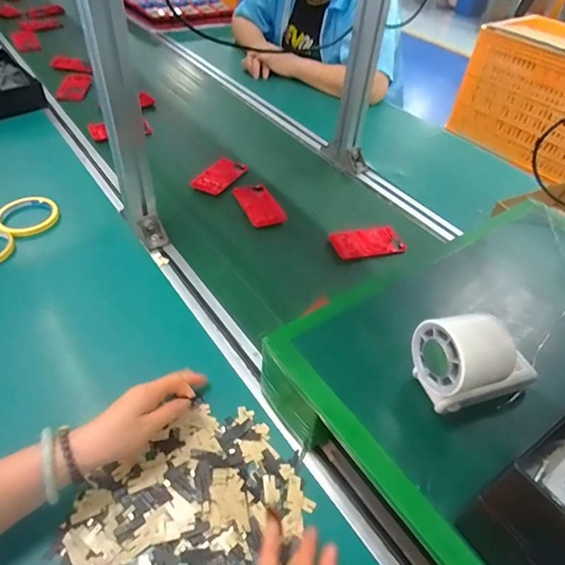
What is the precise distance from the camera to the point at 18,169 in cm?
78.8

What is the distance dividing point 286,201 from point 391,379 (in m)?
0.45

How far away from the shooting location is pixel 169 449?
1.491ft

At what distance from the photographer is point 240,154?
3.331 ft

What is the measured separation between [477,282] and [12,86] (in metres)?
1.01

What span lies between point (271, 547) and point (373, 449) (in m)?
0.12

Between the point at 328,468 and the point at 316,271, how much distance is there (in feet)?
0.98

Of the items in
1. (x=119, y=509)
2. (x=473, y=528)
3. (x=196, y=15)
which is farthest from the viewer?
(x=196, y=15)

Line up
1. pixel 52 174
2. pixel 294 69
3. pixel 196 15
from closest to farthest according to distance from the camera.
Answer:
pixel 52 174
pixel 294 69
pixel 196 15

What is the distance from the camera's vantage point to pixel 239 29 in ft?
4.31

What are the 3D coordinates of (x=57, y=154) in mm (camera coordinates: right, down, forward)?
(-424, -241, 808)

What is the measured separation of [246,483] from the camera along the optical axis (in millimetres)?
436

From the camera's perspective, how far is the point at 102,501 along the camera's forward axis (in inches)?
16.37

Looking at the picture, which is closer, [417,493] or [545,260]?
[417,493]

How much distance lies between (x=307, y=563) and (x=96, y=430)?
22.4 centimetres

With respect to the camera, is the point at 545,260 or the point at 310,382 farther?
the point at 545,260

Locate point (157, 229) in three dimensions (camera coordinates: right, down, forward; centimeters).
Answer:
(-19.5, -8.3, 67.4)

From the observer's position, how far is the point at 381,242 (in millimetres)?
718

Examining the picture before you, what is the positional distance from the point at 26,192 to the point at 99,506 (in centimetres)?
55.2

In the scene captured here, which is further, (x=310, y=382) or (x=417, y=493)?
(x=310, y=382)

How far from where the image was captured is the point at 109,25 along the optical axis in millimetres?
491

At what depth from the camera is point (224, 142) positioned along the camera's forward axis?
1.03 meters

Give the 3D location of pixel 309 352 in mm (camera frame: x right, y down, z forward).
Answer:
(28, 70, 433)
